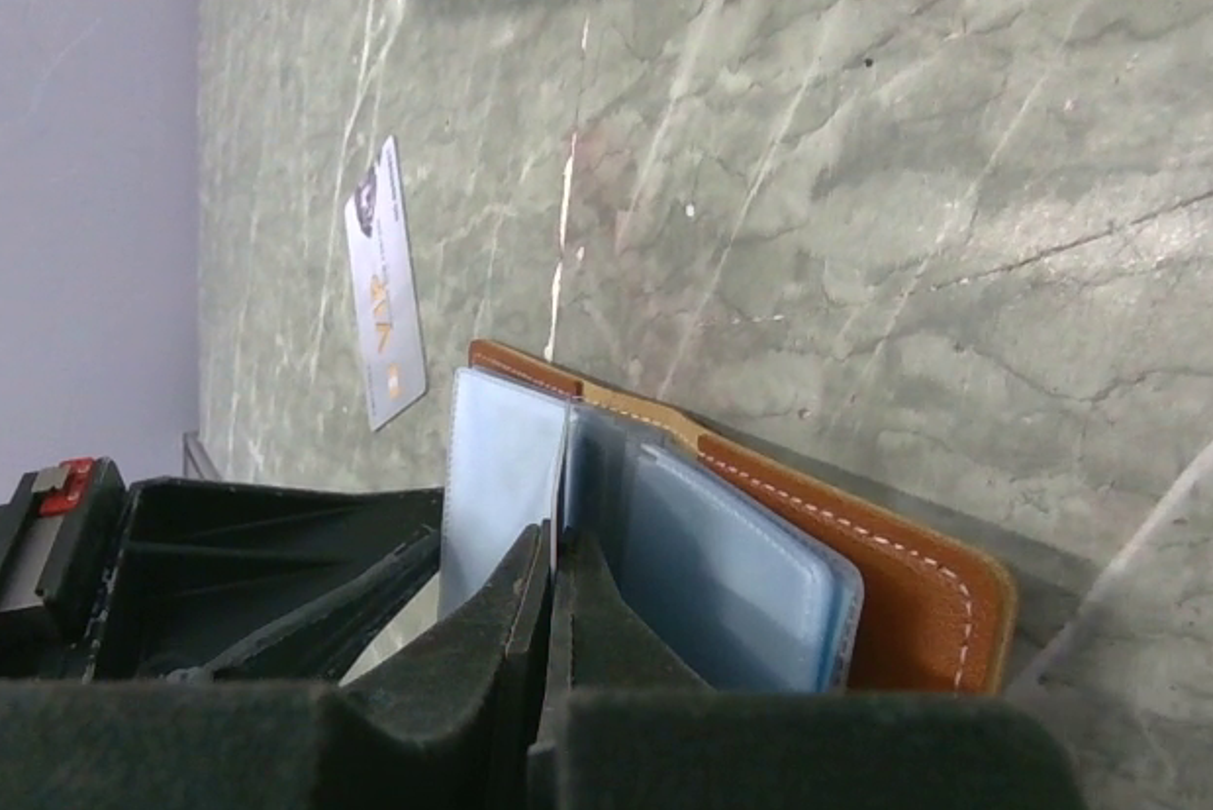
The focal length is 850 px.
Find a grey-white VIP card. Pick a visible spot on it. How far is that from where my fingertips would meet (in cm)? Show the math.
Where the fingertips would meet: pixel (560, 544), depth ≈ 14.9 cm
Grey-white VIP card: pixel (379, 240), depth ≈ 28.5 cm
Forward = object depth - fingertip depth = 28.5 - 14.9 = 13.6 cm
Right of the fingertips ≈ -6.6 cm
Down from the fingertips ≈ -8.5 cm
Distance = √(forward² + right² + down²) = √(13.6² + (-6.6)² + (-8.5)²) = 17.3 cm
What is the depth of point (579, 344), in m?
0.184
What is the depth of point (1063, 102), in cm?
9.6
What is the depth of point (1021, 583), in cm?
10.2
